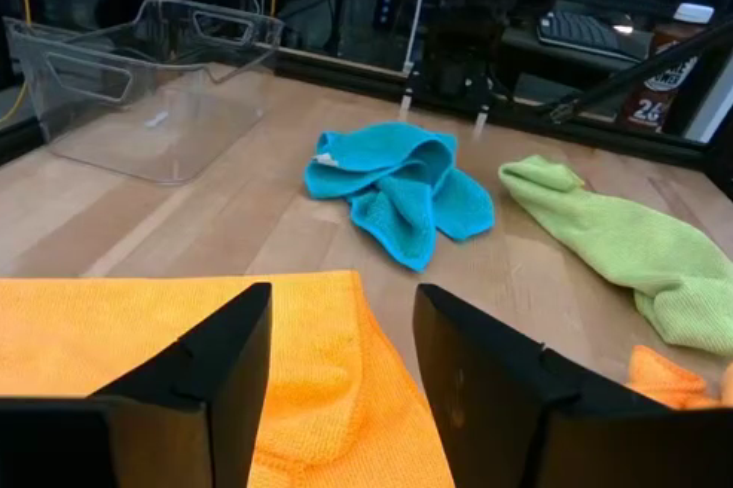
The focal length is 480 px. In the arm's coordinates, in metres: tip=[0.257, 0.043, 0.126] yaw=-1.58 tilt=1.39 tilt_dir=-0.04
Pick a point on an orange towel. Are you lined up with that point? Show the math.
Orange towel: pixel (42, 338)
Spot straight below the gripper: below the image
Error right in the image ≈ -0.136 m
Error up in the image ≈ 0.110 m
Image right, in the arm's axes = (cos(yaw), sin(yaw)) = (cos(-1.58), sin(-1.58)) = (-0.009, -1.000)
Image up, in the arm's axes = (-sin(yaw), cos(yaw)) = (1.000, -0.009)
Move = error right × image right + error up × image up = -0.136 × (-0.009, -1.000) + 0.110 × (1.000, -0.009) = (0.111, 0.135) m
Goal = tip + move = (0.257, 0.043) + (0.111, 0.135) = (0.368, 0.178) m
Distance to move = √(0.111² + 0.135²) = 0.175 m
Lined up (within 0.02 m)? 0.175 ≥ 0.02, so no
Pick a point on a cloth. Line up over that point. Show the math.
Cloth: pixel (382, 167)
Spot straight below the gripper: below the image
Error right in the image ≈ 0.077 m
Error up in the image ≈ 0.326 m
Image right, in the arm's axes = (cos(yaw), sin(yaw)) = (cos(-1.58), sin(-1.58)) = (-0.009, -1.000)
Image up, in the arm's axes = (-sin(yaw), cos(yaw)) = (1.000, -0.009)
Move = error right × image right + error up × image up = 0.077 × (-0.009, -1.000) + 0.326 × (1.000, -0.009) = (0.325, -0.080) m
Goal = tip + move = (0.257, 0.043) + (0.325, -0.080) = (0.582, -0.037) m
Distance to move = √(0.325² + (-0.080)²) = 0.335 m
Lined up before moving (within 0.02 m)? 0.335 ≥ 0.02, so no
